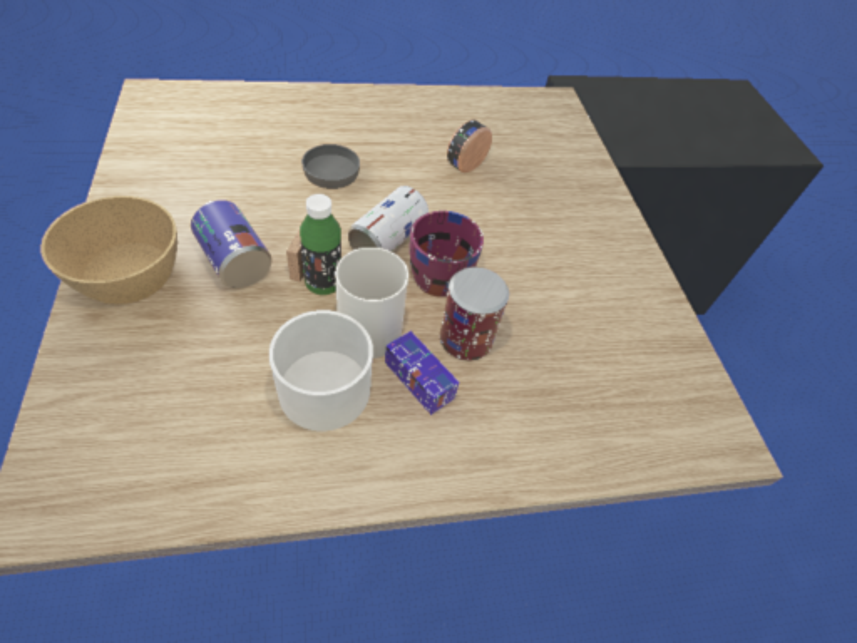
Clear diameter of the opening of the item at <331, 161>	9.2 cm
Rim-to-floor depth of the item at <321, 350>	7.9 cm
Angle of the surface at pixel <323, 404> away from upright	0°
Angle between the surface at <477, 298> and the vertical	89°
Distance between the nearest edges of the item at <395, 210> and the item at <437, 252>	2.5 cm
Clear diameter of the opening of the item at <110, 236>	15.1 cm
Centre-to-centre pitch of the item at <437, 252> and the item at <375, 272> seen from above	14.5 cm
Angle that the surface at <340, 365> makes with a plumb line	89°
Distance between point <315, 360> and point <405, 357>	11.8 cm
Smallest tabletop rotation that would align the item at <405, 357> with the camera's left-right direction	50°
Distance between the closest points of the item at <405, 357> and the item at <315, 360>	2.8 cm
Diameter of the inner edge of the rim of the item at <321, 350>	10.7 cm
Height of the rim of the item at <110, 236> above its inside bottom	6.6 cm
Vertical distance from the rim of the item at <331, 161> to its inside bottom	1.8 cm
